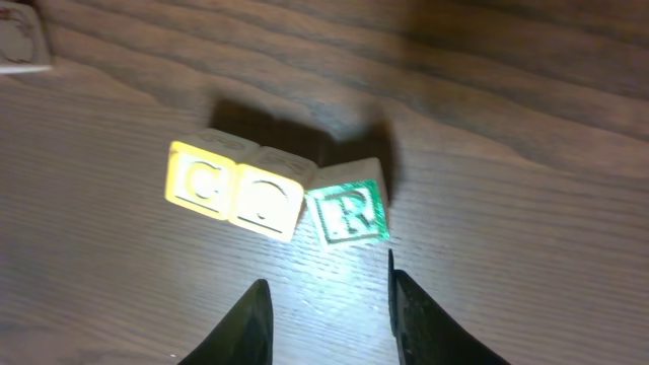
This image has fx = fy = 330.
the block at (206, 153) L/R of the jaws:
left
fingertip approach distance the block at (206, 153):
5.9 cm
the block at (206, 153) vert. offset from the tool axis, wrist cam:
2.4 cm up
